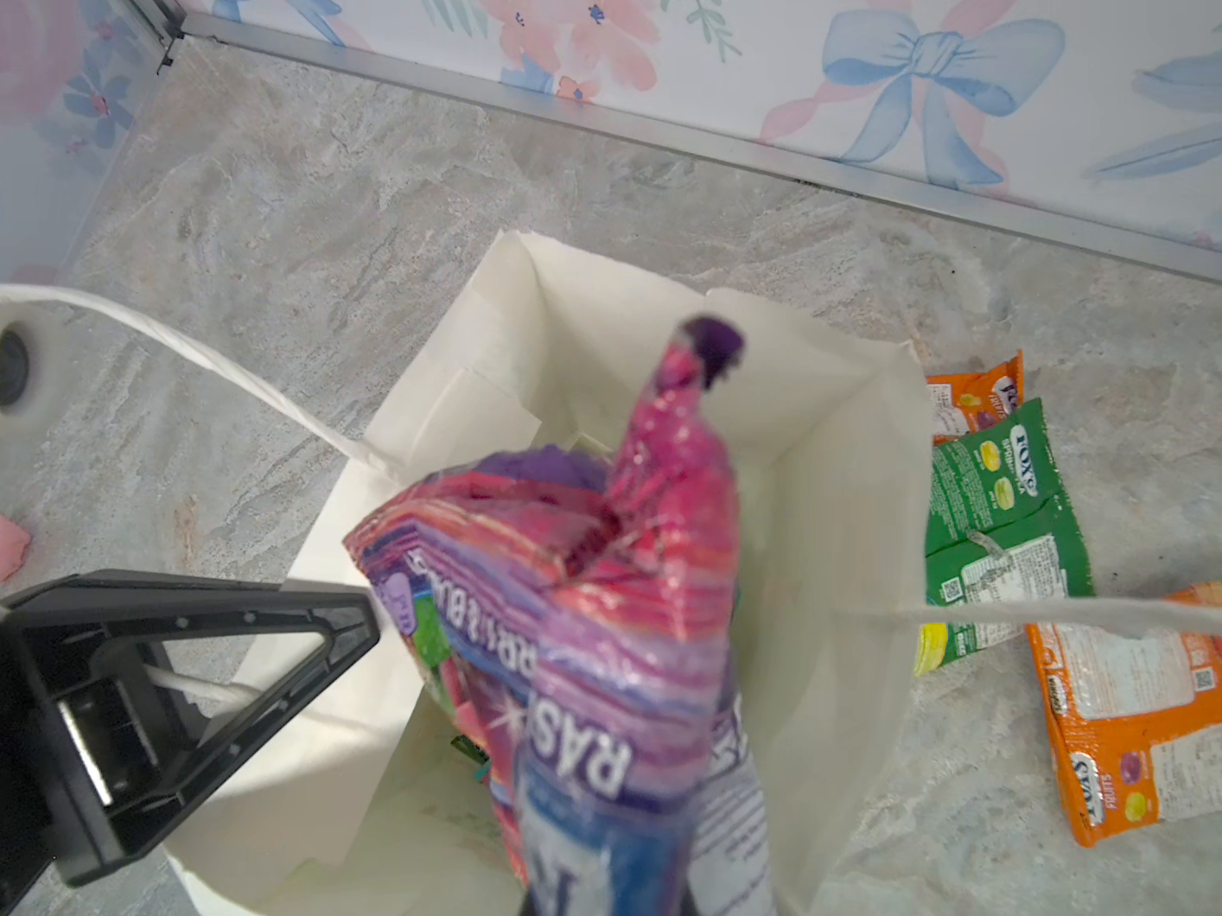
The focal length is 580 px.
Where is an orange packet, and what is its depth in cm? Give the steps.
Pixel: (1164, 718)
Edge pixels: (1157, 633), (1194, 816)
Size in the image = sqrt((1194 - 1157)**2 + (816 - 633)**2) = 187 px
Actual size ~ 10.5 cm
Depth = focal length * actual size / size in the image = 580 * 10.5 / 187 = 32.6 cm
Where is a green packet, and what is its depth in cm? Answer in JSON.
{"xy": [1008, 537], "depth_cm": 36.1}
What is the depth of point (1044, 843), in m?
0.364
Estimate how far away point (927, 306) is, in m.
0.436
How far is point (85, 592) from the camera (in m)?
0.150
